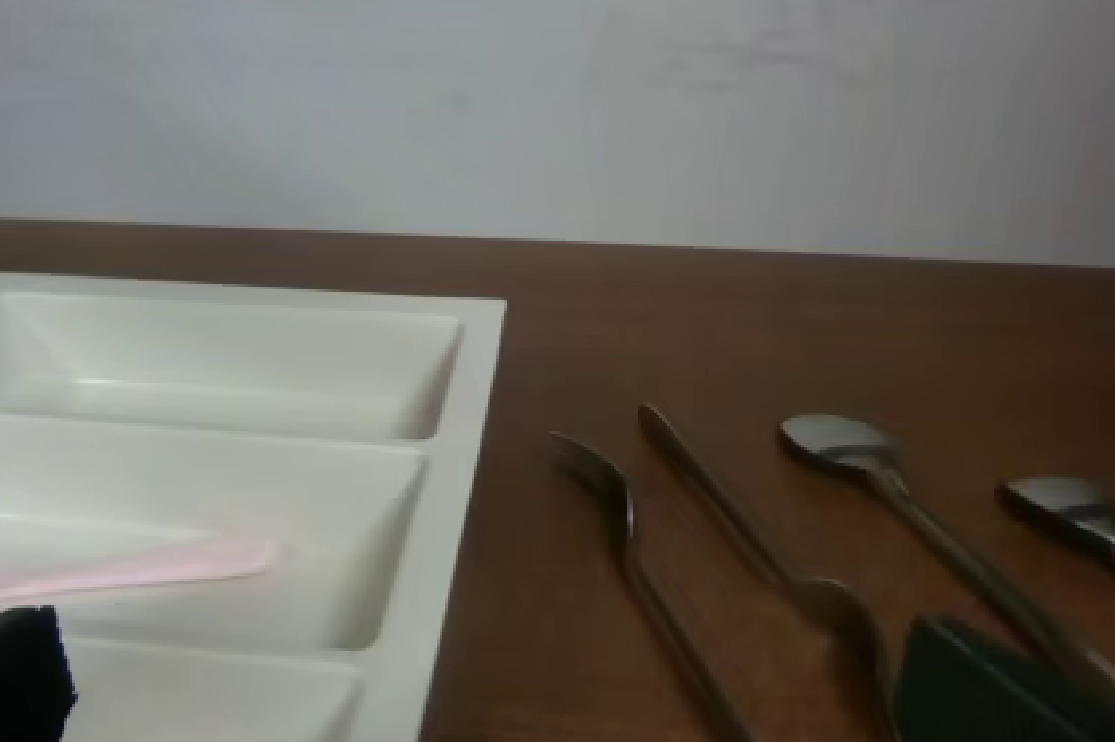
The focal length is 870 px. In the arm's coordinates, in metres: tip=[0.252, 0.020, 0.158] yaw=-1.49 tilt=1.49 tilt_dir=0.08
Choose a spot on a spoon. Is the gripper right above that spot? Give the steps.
Spoon: pixel (834, 443)
Going straight down, the gripper lands: below the image
Error right in the image: about 0.168 m
Error up in the image: about 0.264 m
Image right, in the arm's axes = (cos(yaw), sin(yaw)) = (cos(-1.49), sin(-1.49)) = (0.081, -0.997)
Image up, in the arm's axes = (-sin(yaw), cos(yaw)) = (0.997, 0.081)
Move = error right * image right + error up * image up = 0.168 * (0.081, -0.997) + 0.264 * (0.997, 0.081) = (0.277, -0.146) m
Target = tip + move = (0.252, 0.020) + (0.277, -0.146) = (0.529, -0.126) m
Distance to move = sqrt(0.277^2 + (-0.146)^2) = 0.313 m
Lined up (within 0.02 m)? 0.313 >= 0.02, so no
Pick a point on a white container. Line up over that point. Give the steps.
White container: pixel (95, 421)
Going straight down, the gripper lands: below the image
Error right in the image: about -0.151 m
Error up in the image: about 0.217 m
Image right, in the arm's axes = (cos(yaw), sin(yaw)) = (cos(-1.49), sin(-1.49)) = (0.081, -0.997)
Image up, in the arm's axes = (-sin(yaw), cos(yaw)) = (0.997, 0.081)
Move = error right * image right + error up * image up = -0.151 * (0.081, -0.997) + 0.217 * (0.997, 0.081) = (0.204, 0.168) m
Target = tip + move = (0.252, 0.020) + (0.204, 0.168) = (0.456, 0.188) m
Distance to move = sqrt(0.204^2 + 0.168^2) = 0.264 m
Lined up before moving (within 0.02 m)? 0.264 >= 0.02, so no
